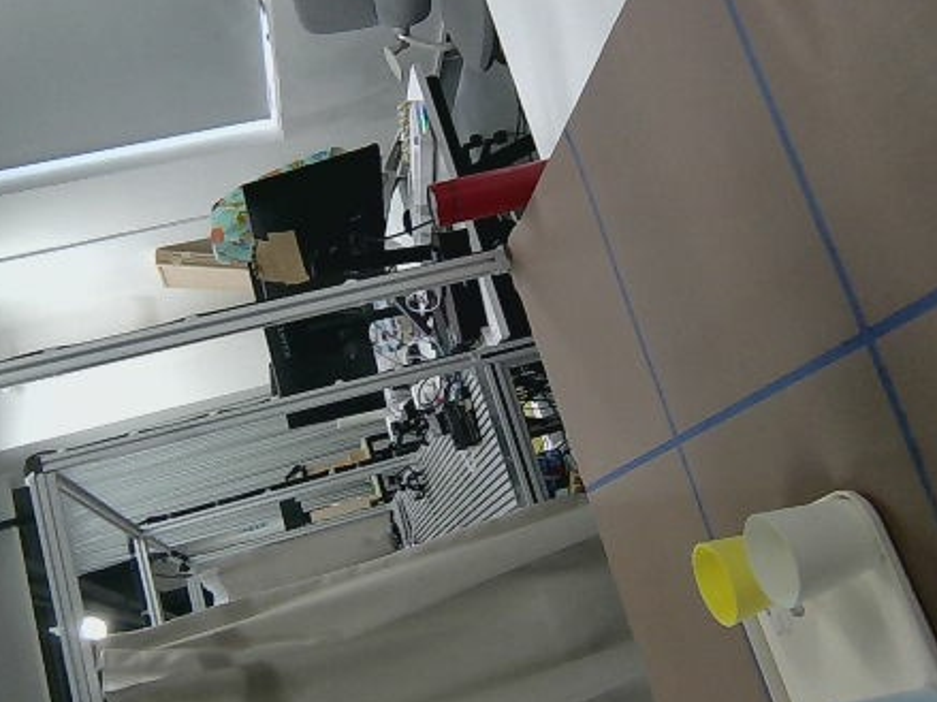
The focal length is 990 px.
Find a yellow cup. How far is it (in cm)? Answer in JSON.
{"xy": [726, 581], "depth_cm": 86.3}
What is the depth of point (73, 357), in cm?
142.0
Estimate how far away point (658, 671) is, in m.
1.370
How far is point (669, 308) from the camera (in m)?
1.039
